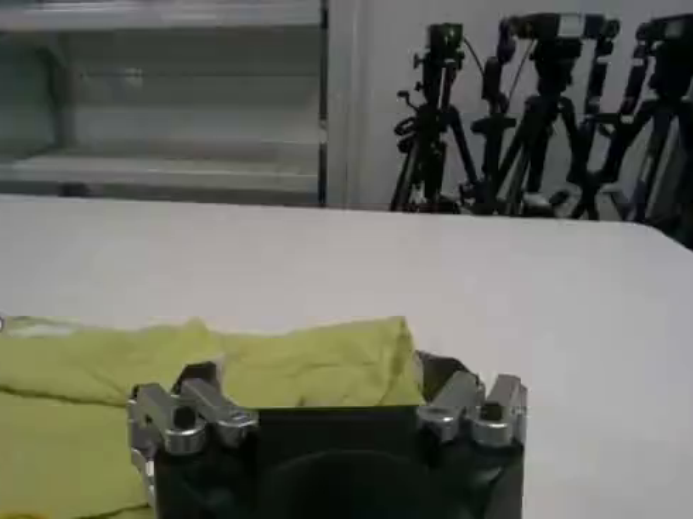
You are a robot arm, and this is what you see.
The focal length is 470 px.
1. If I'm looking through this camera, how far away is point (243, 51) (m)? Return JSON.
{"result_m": 1.341}
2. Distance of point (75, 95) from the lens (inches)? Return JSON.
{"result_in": 56.8}
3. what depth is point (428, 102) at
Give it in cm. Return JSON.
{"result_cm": 115.5}
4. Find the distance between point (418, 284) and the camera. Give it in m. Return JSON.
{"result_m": 0.455}
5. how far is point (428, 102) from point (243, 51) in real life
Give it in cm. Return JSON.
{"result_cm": 57.4}
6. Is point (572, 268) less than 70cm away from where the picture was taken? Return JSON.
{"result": true}
